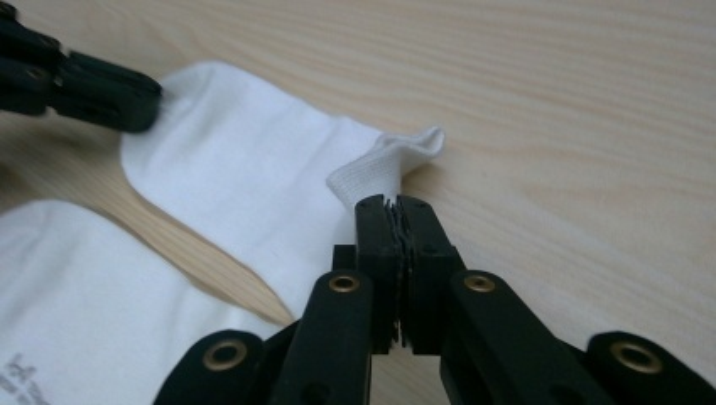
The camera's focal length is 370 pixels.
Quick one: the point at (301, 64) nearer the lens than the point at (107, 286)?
no
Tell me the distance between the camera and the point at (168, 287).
142 mm
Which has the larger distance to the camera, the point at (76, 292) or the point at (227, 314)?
the point at (76, 292)
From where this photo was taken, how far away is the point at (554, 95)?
169 mm
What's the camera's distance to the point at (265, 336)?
119 mm
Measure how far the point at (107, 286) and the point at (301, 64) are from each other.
144 mm
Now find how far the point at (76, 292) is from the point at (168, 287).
45 mm
